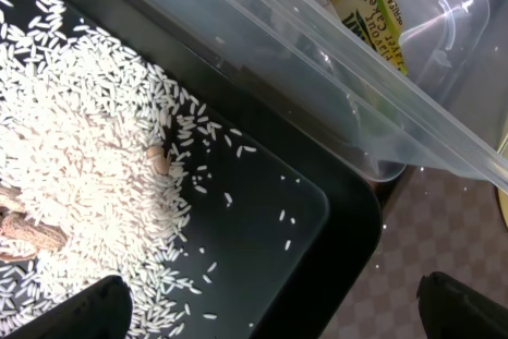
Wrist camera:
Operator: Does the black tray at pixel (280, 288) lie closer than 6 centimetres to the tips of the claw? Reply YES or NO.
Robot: NO
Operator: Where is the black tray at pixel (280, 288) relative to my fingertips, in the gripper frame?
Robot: right by 0.6 centimetres, down by 8.0 centimetres, forward by 8.3 centimetres
